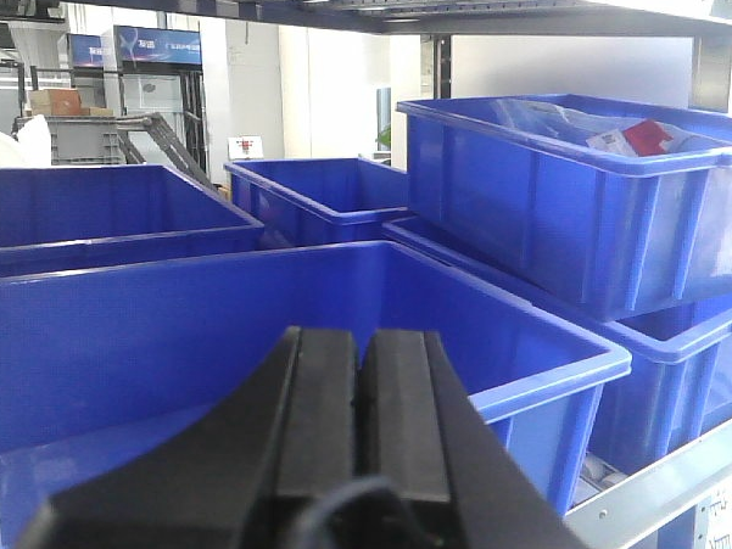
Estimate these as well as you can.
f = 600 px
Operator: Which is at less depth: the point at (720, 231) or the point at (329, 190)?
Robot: The point at (720, 231).
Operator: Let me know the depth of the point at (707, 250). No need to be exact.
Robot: ~67 centimeters.
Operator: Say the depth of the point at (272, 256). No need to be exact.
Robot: ~65 centimeters.
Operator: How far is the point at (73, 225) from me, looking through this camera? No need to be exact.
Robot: ~106 centimeters.
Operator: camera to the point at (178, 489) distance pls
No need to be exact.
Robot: ~7 centimeters.
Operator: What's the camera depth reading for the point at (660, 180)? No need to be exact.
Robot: ~59 centimeters.
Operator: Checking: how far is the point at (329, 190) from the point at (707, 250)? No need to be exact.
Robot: ~78 centimeters.
